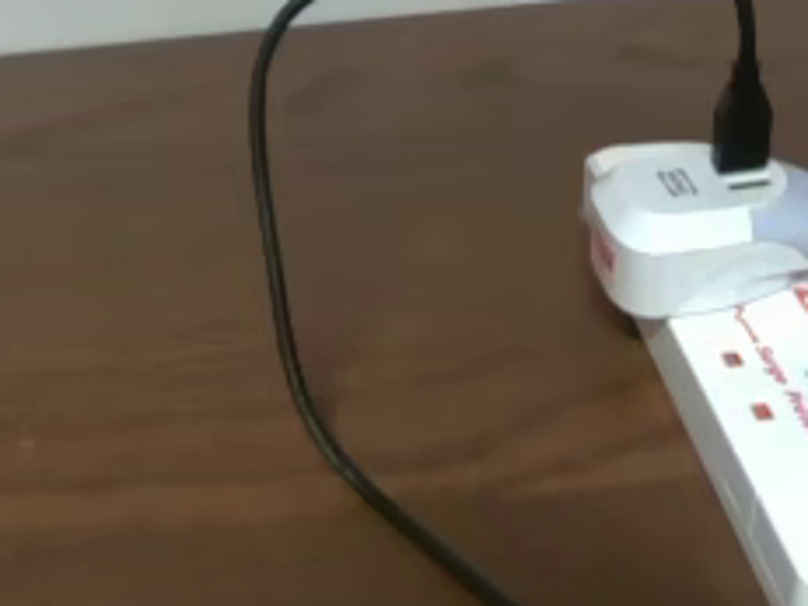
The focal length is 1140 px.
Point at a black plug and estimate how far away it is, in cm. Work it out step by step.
Position in the image: (743, 110)
Edges: (741, 61), (741, 169)
Span in pixels = 169 - 61 = 108 px
Actual span ≈ 3.3 cm
Depth = focal length · actual span / span in pixels = 1140 · 3.3 / 108 = 34.8 cm
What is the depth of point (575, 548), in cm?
29.9
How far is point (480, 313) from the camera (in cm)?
38.8
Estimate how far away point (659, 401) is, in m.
0.34
